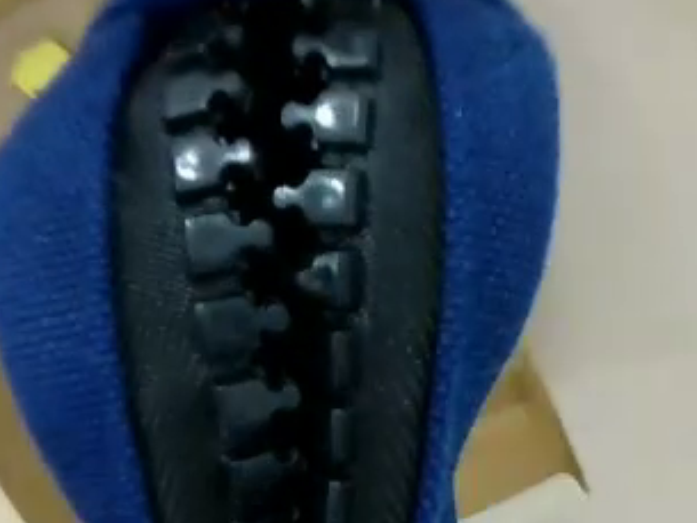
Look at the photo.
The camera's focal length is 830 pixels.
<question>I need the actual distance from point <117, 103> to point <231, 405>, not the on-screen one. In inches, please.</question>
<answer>1.2 inches</answer>
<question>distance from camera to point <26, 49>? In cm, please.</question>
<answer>30.5 centimetres</answer>
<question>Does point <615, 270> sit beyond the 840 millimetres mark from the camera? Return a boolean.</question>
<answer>false</answer>
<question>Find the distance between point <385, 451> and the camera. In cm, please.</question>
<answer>7.3 centimetres</answer>
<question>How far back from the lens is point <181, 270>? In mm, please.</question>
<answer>71 millimetres</answer>
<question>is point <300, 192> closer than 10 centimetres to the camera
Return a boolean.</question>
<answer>true</answer>
